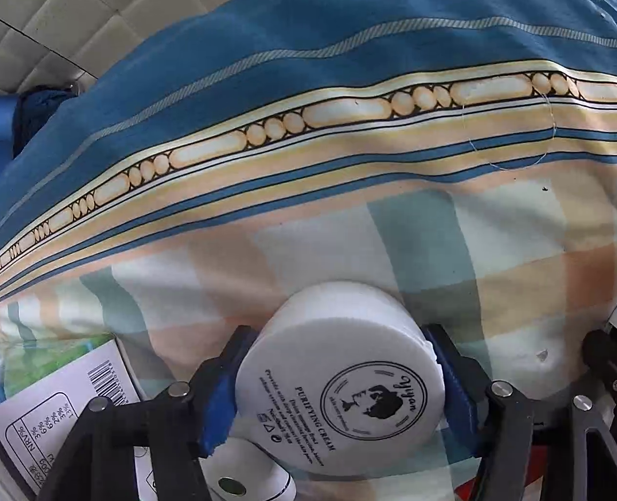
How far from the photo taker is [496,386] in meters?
0.065

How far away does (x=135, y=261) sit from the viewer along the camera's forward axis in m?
0.111

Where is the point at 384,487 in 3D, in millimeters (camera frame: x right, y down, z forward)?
(35, 120, 113)

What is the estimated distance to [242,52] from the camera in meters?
0.086

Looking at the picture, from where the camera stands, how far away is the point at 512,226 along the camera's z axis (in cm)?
8.2

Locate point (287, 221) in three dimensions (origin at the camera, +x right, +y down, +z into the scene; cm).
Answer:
(-0.7, -0.9, 9.7)

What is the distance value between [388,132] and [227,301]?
8.0 centimetres

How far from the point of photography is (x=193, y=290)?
0.109 metres

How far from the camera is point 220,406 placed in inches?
2.94

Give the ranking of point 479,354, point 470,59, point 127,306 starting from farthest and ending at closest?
point 127,306 → point 479,354 → point 470,59

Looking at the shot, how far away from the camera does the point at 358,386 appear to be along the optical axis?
0.073 metres

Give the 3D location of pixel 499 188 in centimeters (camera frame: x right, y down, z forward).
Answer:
(6.1, -2.0, 8.0)

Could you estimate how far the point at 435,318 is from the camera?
0.313 feet

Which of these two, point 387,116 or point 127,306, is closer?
point 387,116

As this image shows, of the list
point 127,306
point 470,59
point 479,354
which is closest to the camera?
point 470,59

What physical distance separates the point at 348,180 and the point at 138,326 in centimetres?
11.0

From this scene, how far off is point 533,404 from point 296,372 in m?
0.069

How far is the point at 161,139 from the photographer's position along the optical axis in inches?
3.80

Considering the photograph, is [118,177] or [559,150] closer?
[559,150]

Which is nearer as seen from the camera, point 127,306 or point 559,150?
point 559,150

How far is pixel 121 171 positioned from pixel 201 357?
8.4 centimetres

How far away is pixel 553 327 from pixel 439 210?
0.233 ft

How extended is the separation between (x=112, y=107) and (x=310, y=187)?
9.6 centimetres
